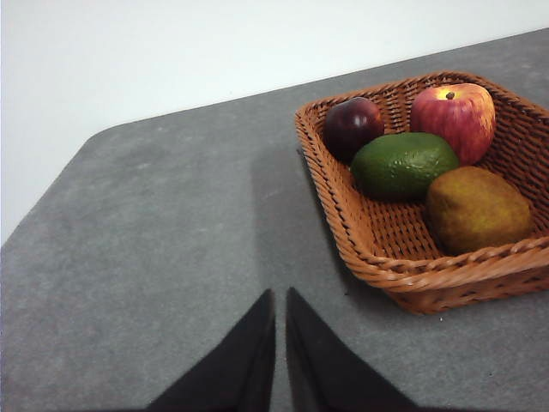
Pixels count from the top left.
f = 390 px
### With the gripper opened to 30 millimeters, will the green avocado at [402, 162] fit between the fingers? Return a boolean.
False

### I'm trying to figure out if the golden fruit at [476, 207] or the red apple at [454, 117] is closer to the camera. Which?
The golden fruit.

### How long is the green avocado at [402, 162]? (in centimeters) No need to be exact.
About 8 centimeters.

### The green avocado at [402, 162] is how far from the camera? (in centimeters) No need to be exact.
About 31 centimeters.

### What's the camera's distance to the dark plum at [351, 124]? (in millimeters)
About 379 millimeters.

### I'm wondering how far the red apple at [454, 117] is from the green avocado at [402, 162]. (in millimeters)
About 65 millimeters.

